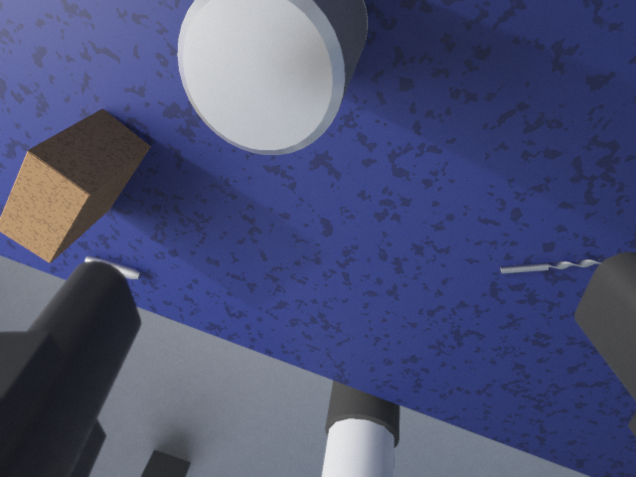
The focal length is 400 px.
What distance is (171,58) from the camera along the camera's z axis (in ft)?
0.91

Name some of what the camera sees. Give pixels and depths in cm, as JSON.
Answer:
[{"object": "can", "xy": [270, 68], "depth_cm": 14.9}, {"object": "plug", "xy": [123, 267], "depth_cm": 40.0}, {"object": "box", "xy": [71, 184], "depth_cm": 25.6}]

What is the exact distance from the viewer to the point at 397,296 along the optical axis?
36.9 centimetres

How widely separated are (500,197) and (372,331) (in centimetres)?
18.2

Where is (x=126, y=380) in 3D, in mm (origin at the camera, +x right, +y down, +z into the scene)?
(-1089, 806, 2295)

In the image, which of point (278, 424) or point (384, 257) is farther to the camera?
point (278, 424)

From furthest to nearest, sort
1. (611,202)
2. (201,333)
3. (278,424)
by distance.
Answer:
(278,424), (201,333), (611,202)

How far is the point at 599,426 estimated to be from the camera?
42.8 centimetres

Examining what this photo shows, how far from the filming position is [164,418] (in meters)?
2.49

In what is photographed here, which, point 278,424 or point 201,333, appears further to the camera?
point 278,424

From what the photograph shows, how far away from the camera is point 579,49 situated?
23.2 cm

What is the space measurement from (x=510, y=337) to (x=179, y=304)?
332 millimetres

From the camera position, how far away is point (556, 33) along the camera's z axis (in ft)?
0.75

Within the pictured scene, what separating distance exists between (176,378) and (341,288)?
2.10 m

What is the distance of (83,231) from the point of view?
13.06 inches

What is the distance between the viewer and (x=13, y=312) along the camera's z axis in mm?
2090

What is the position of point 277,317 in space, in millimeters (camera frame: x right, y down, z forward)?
(-41, 81, 415)

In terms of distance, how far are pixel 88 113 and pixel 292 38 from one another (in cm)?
24.3
